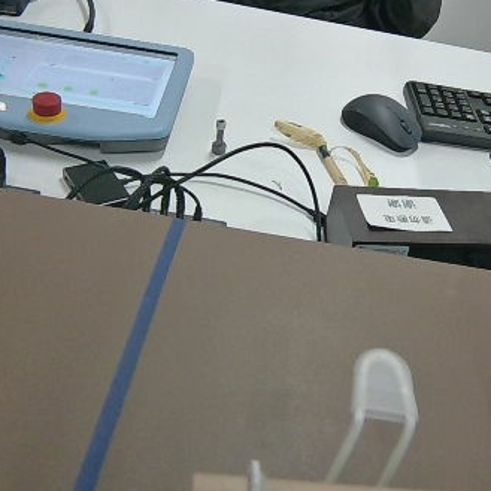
If the mouse were pushed directly toward the centre of the photo, which way would it move in the image, right or left?
Answer:
Left
Which way should the mouse slide to reach the farther side edge of the photo, left or right?
Answer:
Left
